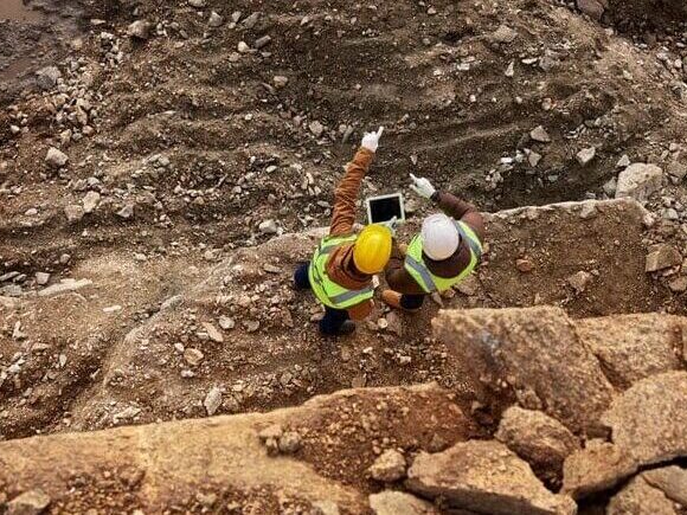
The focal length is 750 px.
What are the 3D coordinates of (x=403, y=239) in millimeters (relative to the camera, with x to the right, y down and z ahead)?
(433, -129, 5426)

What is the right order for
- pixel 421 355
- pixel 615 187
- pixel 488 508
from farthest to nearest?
pixel 615 187, pixel 421 355, pixel 488 508

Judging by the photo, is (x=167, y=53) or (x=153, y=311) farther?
(x=167, y=53)

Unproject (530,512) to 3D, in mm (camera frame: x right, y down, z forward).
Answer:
(792, 1082, 3183)

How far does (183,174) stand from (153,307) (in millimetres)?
1220

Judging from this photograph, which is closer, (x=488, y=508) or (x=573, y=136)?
(x=488, y=508)

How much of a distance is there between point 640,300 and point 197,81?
12.4 feet

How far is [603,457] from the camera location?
336cm

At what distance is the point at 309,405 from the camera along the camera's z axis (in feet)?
12.7

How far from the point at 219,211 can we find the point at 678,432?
3.64m

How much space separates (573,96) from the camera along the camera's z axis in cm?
599

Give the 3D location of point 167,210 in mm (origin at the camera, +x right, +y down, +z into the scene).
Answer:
(-1346, -362, 5728)

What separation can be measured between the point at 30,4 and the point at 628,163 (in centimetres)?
516

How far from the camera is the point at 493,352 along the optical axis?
375 centimetres

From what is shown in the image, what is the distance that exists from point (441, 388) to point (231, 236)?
2354mm

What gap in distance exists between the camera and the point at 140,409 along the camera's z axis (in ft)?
14.7

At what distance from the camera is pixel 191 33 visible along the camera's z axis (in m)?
6.20

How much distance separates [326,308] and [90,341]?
1.56 meters

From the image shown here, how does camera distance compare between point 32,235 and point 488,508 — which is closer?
point 488,508

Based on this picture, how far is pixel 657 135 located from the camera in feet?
19.6

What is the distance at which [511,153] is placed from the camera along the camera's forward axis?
5.99 metres

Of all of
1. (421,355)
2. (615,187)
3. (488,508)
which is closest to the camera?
(488,508)

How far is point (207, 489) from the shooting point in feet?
11.3
